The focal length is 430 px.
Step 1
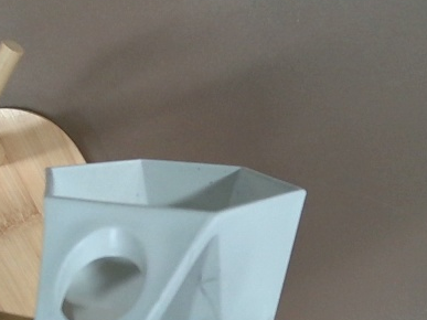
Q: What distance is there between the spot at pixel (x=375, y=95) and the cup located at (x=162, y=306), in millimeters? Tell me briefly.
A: About 376 millimeters apart.
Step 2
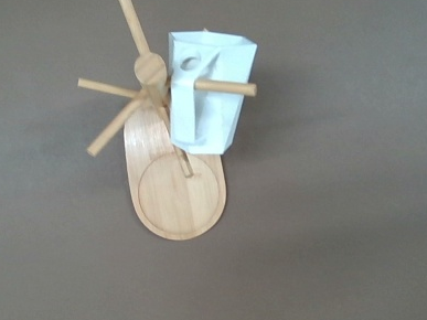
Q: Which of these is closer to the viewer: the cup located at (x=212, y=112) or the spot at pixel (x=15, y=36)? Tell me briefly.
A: Looks like the cup located at (x=212, y=112).
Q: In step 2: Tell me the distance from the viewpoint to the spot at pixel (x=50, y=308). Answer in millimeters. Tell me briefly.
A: 614 millimeters.
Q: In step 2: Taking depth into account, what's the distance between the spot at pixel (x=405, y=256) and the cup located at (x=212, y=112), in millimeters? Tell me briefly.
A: The distance is about 431 millimeters.
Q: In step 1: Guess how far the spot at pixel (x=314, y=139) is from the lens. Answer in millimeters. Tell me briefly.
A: 421 millimeters.
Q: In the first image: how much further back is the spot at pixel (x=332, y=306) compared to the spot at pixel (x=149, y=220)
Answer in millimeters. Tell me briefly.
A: Looks like 343 millimeters.
